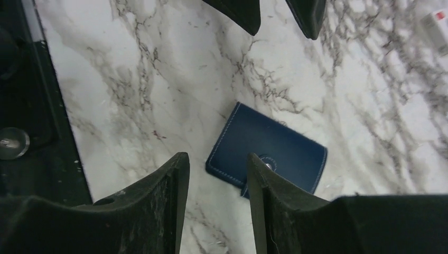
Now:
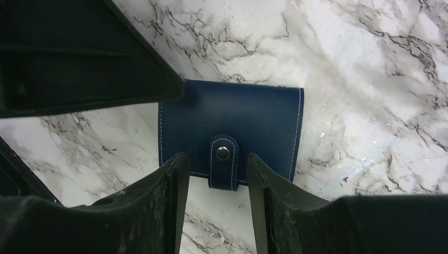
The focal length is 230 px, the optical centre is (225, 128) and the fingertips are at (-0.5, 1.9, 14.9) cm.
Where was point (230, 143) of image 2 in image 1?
[273, 163]
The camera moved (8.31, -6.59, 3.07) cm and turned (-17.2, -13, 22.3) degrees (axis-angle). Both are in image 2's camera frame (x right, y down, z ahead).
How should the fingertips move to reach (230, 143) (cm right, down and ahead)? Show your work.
Same point in image 1: (273, 163)
Lens distortion: small
Without the rotation = (273, 163) rotated by (17.2, 13, -22.3) degrees = (328, 61)
Parallax in x = 328 - 230 = 98 px
Pixels from centre = 328 - 225 = 103 px
Depth = (focal length * move right - pixels from centre * move ahead) / parallax = (230 * 8.31 - 103 * 3.07) / 98 = (1911.3 - 316.21) / 98 = 1595.09 / 98 = 16.3 cm
Right of the camera = (x - centre x) * depth / focal length = (230 - 225) * 16.3 / 230 = 0.4 cm
Down from the camera = (y - centre y) * depth / focal length = (143 - 128) * 16.3 / 230 = 1.1 cm
From the fingertips = (right, down, depth) - fingertips = (0.4, 1.1, 16.3) - (-0.5, 1.9, 14.9) = (0.9, -0.8, 1.4) cm
Between the fingers? maybe
